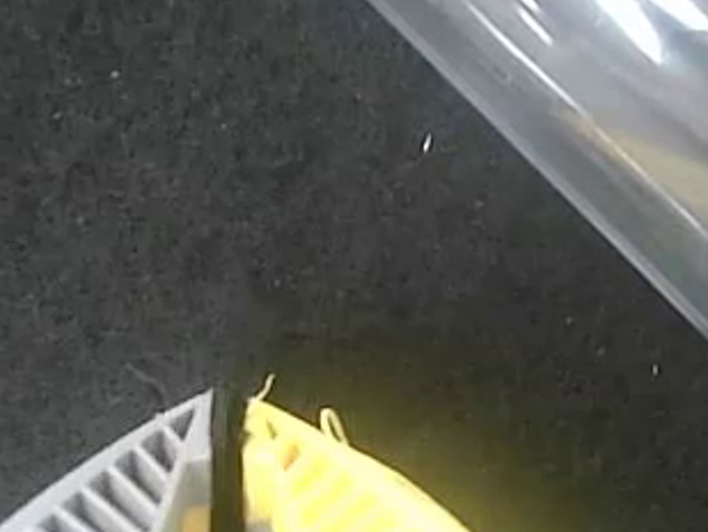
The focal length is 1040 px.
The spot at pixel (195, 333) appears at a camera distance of 136 millimeters.
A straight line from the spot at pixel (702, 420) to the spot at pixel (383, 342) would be 42 millimeters long.
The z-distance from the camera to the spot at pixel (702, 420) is 133 millimeters.
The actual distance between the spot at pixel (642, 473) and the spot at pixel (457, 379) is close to 26 millimeters.
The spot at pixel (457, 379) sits 134 millimeters from the camera.
